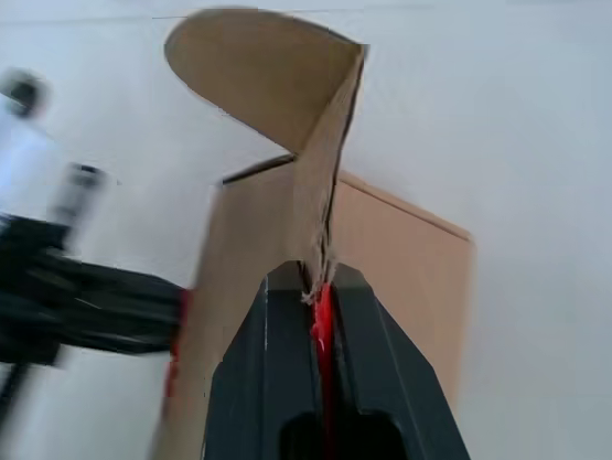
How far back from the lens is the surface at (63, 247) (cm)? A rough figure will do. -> 16 cm
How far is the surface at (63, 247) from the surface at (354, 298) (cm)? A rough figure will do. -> 14 cm
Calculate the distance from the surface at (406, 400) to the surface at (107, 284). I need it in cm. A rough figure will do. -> 14 cm
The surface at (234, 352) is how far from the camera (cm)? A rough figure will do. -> 6 cm
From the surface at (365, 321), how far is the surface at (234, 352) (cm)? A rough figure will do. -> 2 cm
